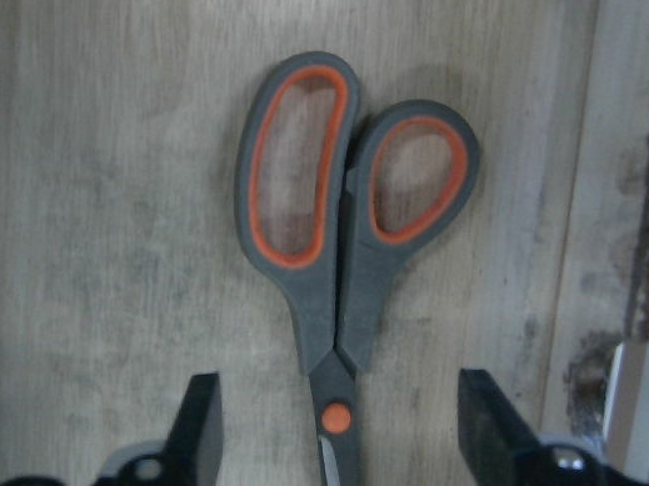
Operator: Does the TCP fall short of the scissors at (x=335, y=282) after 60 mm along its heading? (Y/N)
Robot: N
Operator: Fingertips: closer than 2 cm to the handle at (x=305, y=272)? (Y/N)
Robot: N
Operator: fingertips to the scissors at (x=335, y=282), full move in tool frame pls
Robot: right: 1 mm; up: 23 mm; forward: 34 mm
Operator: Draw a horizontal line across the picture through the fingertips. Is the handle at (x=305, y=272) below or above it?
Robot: above
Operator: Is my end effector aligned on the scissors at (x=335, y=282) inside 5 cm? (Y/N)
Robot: Y
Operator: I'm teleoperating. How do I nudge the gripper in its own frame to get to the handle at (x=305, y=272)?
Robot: left: 9 mm; up: 28 mm; forward: 28 mm
